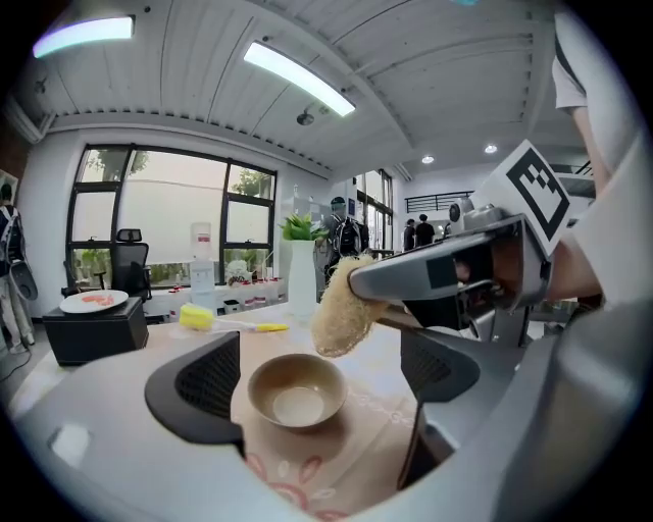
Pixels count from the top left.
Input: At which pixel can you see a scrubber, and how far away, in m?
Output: (x=340, y=305), 0.13 meters
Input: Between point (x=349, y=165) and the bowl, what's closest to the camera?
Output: the bowl
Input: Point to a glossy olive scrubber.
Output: I don't see a glossy olive scrubber.
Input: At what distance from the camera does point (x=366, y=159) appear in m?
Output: Approximately 2.75 meters.
